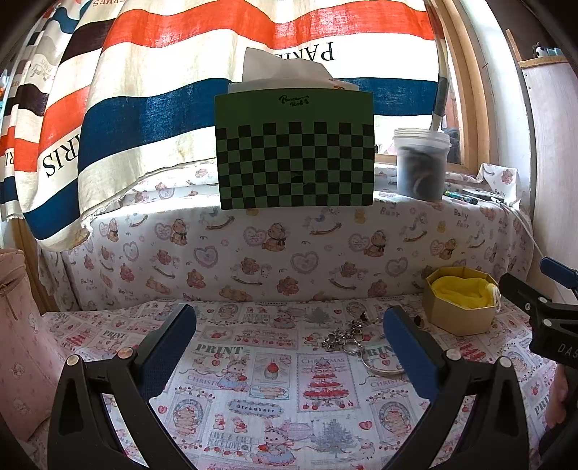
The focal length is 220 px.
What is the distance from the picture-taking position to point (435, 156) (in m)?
0.248

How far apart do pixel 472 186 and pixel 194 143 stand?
0.524 m

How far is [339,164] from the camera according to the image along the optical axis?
0.728 ft

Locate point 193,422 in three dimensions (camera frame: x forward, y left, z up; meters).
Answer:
(0.126, 0.077, -0.149)

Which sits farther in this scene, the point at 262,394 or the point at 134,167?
the point at 134,167

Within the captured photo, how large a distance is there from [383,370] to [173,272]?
299mm

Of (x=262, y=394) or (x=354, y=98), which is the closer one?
(x=262, y=394)

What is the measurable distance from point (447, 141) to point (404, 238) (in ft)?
0.542

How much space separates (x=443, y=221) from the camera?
0.259 metres

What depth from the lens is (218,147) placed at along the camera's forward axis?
215mm

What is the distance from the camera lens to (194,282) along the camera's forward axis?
29.8cm

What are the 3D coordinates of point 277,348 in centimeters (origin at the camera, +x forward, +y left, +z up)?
(22.0, 1.0, -11.5)

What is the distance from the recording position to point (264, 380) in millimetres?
177

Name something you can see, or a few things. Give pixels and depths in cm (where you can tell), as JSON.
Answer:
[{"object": "patterned tabletop", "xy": [275, 383], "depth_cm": 17.5}, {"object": "bangle", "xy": [379, 363]}]

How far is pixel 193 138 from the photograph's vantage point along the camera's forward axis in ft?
0.758

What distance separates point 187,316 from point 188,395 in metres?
0.128

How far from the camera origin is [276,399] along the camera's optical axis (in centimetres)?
15.7

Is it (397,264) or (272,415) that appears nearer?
(272,415)
